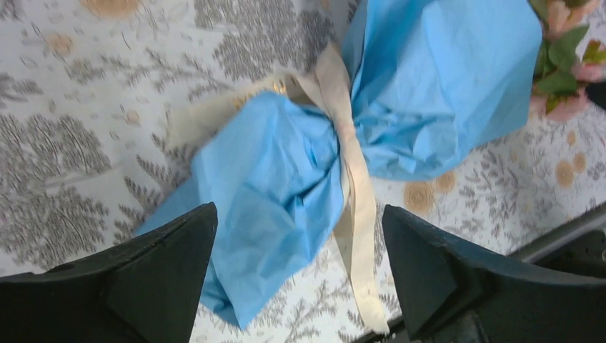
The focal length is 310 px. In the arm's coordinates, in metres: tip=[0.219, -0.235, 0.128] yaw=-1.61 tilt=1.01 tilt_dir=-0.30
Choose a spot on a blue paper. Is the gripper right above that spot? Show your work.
Blue paper: pixel (271, 179)
Where the gripper would land: (266, 209)
Error right in the picture ≈ 0.004 m
Error up in the picture ≈ 0.020 m
Picture right, in the arm's axes = (cos(yaw), sin(yaw)) = (cos(-1.61), sin(-1.61)) = (-0.039, -0.999)
Picture up, in the arm's axes = (-sin(yaw), cos(yaw)) = (0.999, -0.039)
Move = error right × picture right + error up × picture up = 0.004 × (-0.039, -0.999) + 0.020 × (0.999, -0.039) = (0.020, -0.005) m
New position = tip + move = (0.219, -0.235) + (0.020, -0.005) = (0.239, -0.240) m
Distance to move = √(0.020² + (-0.005)²) = 0.021 m
Lined up (within 0.02 m)? 0.021 ≥ 0.02, so no
